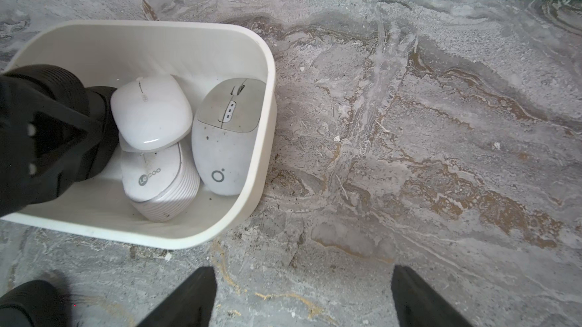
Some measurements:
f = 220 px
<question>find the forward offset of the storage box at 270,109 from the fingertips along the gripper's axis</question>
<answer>0.098m</answer>
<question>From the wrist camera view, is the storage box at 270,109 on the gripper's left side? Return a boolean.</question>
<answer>true</answer>
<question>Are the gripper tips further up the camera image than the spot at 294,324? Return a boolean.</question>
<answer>true</answer>
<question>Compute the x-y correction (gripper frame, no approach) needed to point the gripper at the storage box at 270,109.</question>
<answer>0.027m left, 0.040m up</answer>
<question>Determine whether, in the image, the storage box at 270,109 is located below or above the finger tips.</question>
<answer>above</answer>
